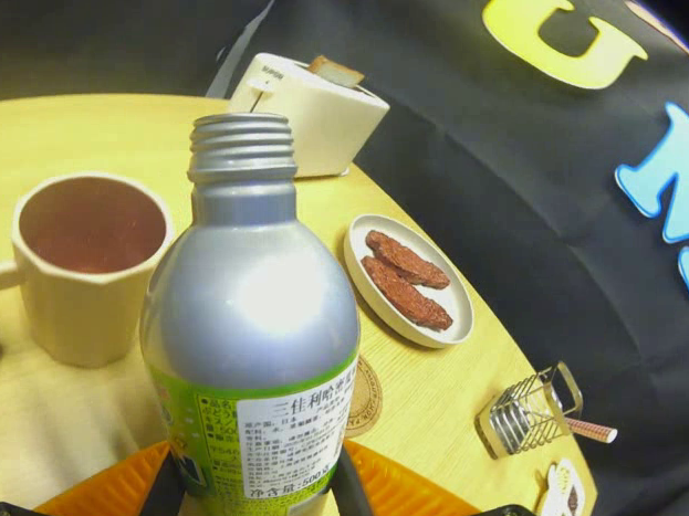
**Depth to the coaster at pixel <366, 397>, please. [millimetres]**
269 millimetres

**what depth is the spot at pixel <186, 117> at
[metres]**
0.566 metres

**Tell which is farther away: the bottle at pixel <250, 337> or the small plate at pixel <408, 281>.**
The small plate

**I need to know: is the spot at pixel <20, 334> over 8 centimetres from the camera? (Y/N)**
Y

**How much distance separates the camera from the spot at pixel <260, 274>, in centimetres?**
7.8 centimetres

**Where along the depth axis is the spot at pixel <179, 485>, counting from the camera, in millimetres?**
99 millimetres

